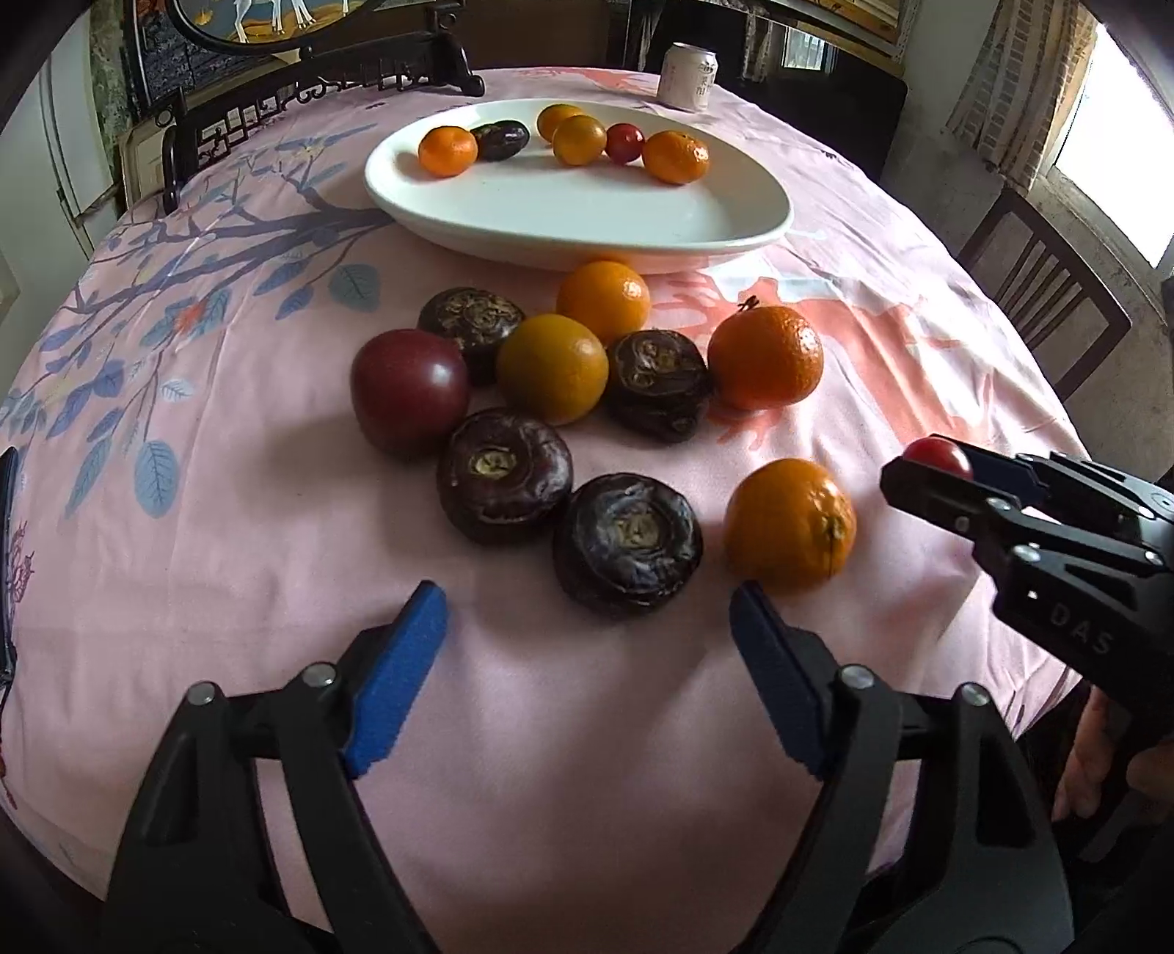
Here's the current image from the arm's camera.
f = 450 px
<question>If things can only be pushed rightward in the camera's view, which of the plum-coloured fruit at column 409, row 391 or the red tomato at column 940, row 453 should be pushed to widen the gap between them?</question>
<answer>the red tomato</answer>
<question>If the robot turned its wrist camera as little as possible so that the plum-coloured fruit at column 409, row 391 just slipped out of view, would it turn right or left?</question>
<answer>right</answer>
